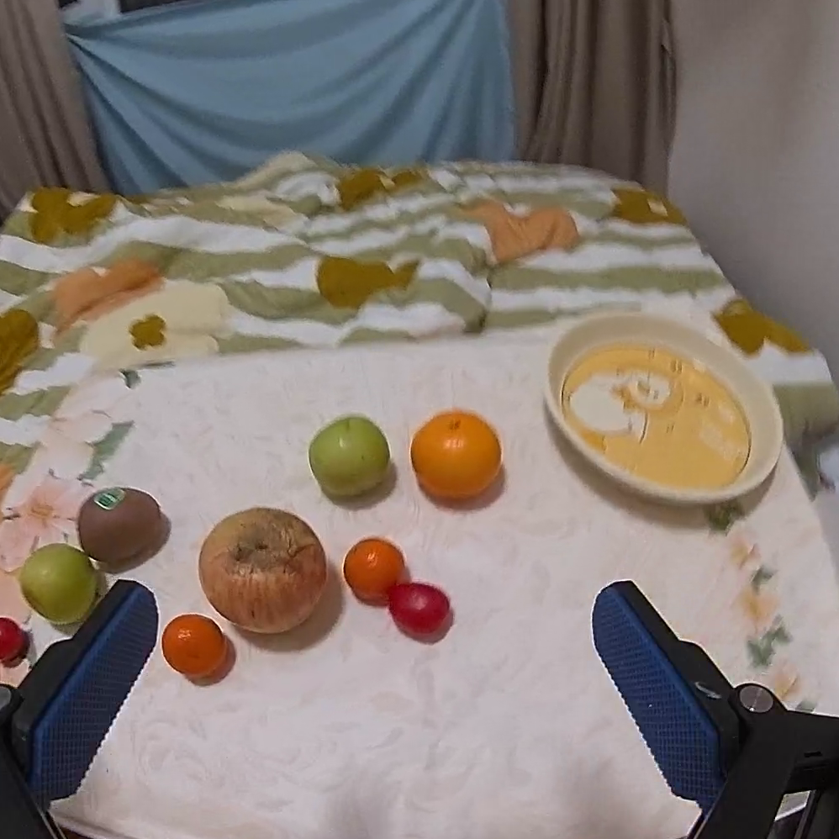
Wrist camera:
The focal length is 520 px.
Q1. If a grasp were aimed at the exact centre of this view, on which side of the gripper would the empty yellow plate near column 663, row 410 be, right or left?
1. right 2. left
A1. 1

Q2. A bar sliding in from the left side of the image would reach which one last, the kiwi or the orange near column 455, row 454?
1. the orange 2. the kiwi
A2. 1

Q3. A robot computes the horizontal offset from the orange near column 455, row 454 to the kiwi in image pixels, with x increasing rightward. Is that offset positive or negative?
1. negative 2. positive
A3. 1

